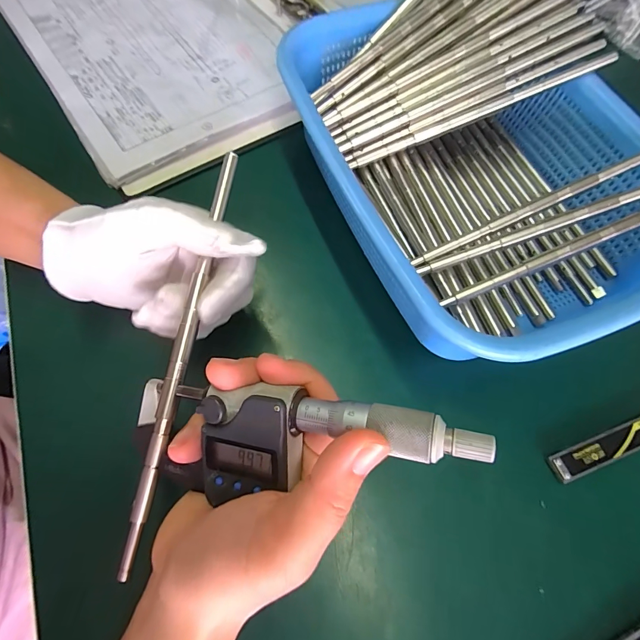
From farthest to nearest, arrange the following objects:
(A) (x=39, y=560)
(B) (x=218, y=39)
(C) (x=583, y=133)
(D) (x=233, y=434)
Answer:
(B) (x=218, y=39) → (C) (x=583, y=133) → (A) (x=39, y=560) → (D) (x=233, y=434)

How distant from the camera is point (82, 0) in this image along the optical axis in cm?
36.9

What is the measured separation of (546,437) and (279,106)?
0.336m

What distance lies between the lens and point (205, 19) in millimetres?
365

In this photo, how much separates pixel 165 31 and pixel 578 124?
1.231 feet

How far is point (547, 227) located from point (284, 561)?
23.4cm

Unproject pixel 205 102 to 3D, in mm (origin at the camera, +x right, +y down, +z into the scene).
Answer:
(-102, -193, 332)

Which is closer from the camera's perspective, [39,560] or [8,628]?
[39,560]

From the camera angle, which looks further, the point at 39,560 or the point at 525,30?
the point at 525,30

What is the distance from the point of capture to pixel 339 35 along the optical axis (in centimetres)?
29.4

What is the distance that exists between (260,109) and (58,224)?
0.212 meters

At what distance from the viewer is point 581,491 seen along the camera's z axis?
225mm

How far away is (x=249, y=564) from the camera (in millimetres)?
126

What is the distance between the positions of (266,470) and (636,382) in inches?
9.79

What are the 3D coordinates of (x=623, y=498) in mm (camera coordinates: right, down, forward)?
(181, 107, 224)

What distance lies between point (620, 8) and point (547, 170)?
236mm

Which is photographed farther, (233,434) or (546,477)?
(546,477)

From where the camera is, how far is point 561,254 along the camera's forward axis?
22.7 cm

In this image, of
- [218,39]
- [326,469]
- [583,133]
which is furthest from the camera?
[218,39]

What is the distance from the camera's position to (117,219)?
0.187 metres

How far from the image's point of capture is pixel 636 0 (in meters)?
0.373

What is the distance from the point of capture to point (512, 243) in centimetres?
23.7

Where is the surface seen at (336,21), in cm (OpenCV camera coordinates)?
(1.3, -22.9, 28.7)
